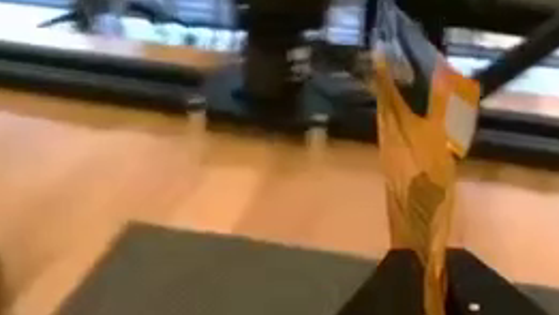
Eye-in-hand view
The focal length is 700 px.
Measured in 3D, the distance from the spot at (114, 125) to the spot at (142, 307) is two hundred fifty millimetres.
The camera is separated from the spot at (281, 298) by four hundred twenty-four millimetres.
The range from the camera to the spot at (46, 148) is five hundred eighty millimetres.
